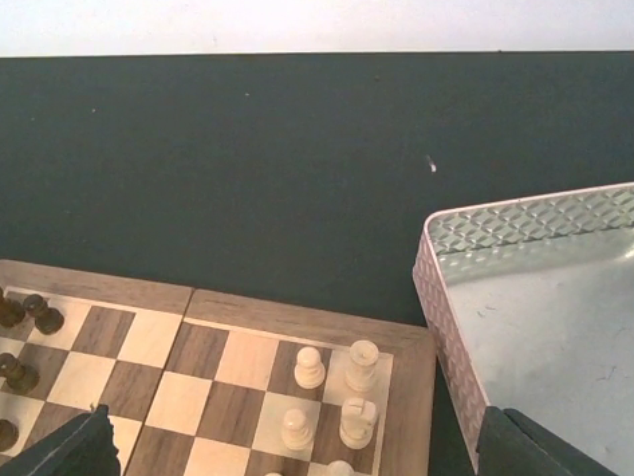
Q: distance between the silver tin near (582, 338) and pixel (85, 396) (millimetres)? A rough figure will do. Spell it out.
Answer: two hundred eighty-three millimetres
Q: distance between pixel (312, 173) and pixel (424, 385) (millimetres)? A rough figure will do. Spell it out.
Answer: one hundred ninety millimetres
Q: distance between pixel (342, 284) and pixel (162, 334) (millimetres)? A rough figure will do. Spell it out.
Answer: one hundred seventeen millimetres
Q: distance between pixel (81, 471) and pixel (370, 374) (millimetres)? A rough figure will do. Spell it out.
Answer: one hundred ninety-six millimetres
Ranking pixel (81, 471) and the silver tin near (582, 338) by distance from the camera, which comes out farther?
Answer: the silver tin near (582, 338)
depth from camera for pixel (342, 284)
In millimetres, please. A rough figure will do. Spell it out.
Answer: three hundred forty millimetres
